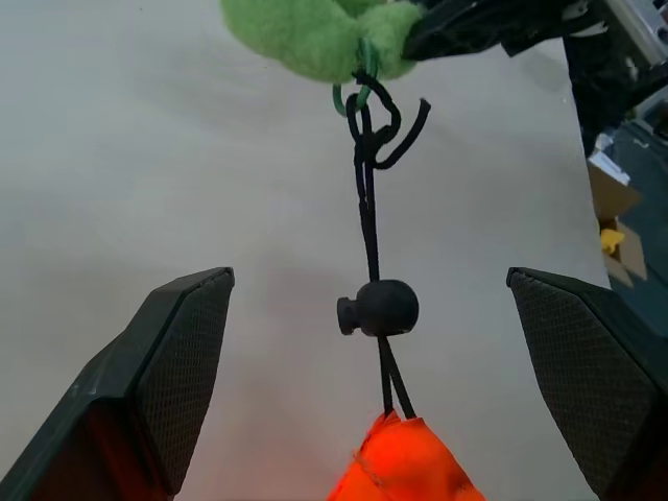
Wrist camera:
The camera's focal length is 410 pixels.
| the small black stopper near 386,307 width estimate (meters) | 0.013 |
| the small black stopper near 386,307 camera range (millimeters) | 96 |
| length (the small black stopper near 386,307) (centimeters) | 2.0 |
